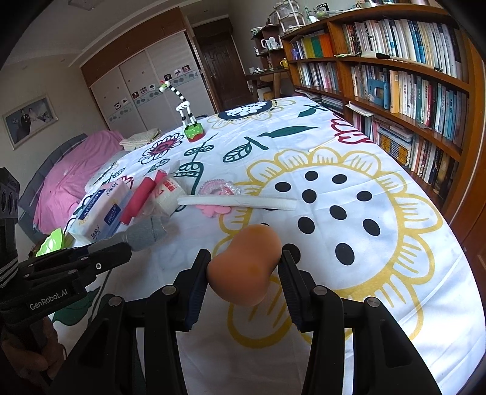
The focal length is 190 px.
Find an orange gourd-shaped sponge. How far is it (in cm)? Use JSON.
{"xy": [238, 273], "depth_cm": 9.3}
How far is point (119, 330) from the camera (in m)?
0.045
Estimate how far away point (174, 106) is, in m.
3.118
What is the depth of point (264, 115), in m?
0.412
